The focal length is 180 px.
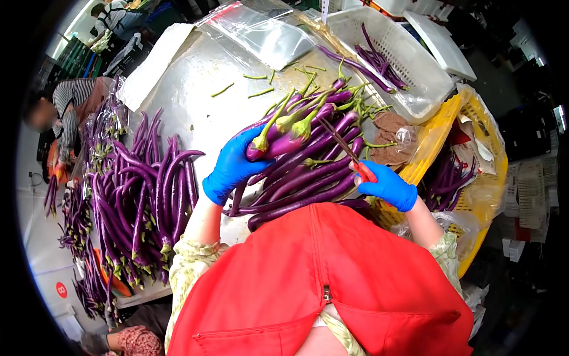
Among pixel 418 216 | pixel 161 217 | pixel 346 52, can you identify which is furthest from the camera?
pixel 346 52

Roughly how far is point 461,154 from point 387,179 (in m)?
0.766

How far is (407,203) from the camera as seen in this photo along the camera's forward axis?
10.76 inches

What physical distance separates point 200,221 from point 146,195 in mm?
360

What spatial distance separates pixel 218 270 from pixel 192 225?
0.392 ft

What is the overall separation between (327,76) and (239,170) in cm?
45.5

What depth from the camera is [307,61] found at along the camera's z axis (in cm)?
53.7

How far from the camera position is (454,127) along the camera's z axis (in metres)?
0.547

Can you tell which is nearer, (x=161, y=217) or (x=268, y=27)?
(x=161, y=217)

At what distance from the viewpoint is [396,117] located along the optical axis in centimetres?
47.4

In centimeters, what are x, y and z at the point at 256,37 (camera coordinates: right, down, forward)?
(-14.4, -53.8, 53.8)

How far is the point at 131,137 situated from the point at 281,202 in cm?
68.5

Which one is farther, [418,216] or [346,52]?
[346,52]

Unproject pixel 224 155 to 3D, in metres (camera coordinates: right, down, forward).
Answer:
(-0.117, -0.038, 0.292)

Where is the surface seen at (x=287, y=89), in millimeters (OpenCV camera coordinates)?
(-19, -285, 538)

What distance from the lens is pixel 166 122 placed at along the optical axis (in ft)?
1.804

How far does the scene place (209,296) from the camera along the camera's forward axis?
0.599ft

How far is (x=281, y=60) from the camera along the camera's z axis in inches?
20.82

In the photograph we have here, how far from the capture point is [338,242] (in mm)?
233

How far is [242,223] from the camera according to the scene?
1.668ft

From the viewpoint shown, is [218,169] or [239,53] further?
[239,53]

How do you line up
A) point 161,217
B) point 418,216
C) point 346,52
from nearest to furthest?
point 418,216 < point 161,217 < point 346,52

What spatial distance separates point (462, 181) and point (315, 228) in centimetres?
87.4
